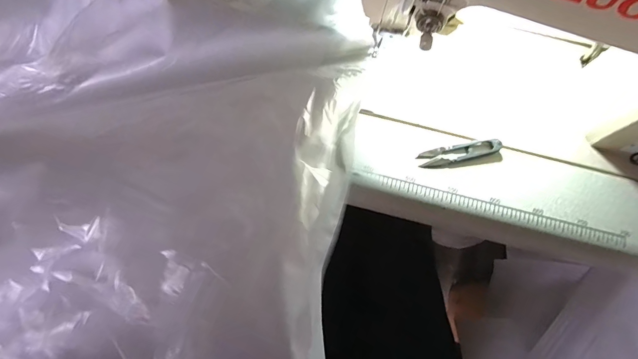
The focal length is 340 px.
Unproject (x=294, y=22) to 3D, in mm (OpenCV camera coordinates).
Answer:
(-30, -192, 420)

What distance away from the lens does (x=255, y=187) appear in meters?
0.282

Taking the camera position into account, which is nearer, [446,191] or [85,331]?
[85,331]

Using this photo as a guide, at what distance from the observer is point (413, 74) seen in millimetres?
552

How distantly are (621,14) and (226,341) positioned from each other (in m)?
0.388

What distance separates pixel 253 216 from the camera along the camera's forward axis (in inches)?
10.70

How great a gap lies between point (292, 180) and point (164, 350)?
154 mm

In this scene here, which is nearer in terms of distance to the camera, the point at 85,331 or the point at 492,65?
the point at 85,331

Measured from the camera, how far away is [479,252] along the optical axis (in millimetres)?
1075

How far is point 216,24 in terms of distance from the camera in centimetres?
38.2

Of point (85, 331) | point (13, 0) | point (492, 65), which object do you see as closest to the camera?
point (85, 331)

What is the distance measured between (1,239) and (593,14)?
0.479 metres

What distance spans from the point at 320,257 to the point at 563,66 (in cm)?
42.2

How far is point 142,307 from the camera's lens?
0.246m

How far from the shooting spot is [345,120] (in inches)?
15.24

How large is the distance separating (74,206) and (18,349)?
0.357 feet

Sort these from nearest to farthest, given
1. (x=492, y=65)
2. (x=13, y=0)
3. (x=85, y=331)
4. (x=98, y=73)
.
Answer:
(x=85, y=331) → (x=98, y=73) → (x=13, y=0) → (x=492, y=65)

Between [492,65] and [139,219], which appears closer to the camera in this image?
[139,219]

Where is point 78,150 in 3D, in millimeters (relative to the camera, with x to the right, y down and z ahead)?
(-207, -25, 295)

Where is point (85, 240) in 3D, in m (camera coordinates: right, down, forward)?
(-0.173, 0.045, 0.255)

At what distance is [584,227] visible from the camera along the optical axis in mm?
401

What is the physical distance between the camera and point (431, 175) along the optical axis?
0.412 meters

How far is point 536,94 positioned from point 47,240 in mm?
583
